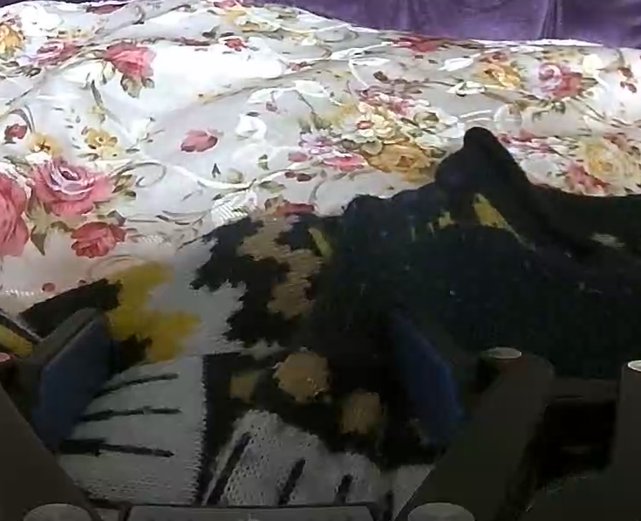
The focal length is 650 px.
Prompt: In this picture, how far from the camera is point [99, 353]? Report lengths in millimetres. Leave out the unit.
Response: 128

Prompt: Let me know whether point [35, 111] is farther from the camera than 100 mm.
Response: Yes

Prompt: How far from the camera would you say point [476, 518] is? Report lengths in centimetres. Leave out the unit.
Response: 6.8

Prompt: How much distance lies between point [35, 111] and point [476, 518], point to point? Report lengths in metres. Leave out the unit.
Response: 0.189

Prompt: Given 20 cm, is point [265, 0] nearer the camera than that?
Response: No

